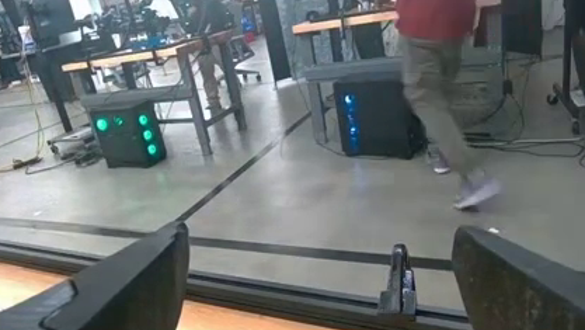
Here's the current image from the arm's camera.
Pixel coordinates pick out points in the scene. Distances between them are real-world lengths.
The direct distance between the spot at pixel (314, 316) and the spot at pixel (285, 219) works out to 2.05 m.
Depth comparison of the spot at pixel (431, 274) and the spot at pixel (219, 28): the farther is the spot at pixel (219, 28).
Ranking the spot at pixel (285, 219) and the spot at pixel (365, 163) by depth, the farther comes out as the spot at pixel (365, 163).
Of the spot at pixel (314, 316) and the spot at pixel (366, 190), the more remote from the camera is the spot at pixel (366, 190).
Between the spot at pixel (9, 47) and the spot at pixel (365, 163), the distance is 3.86 m.
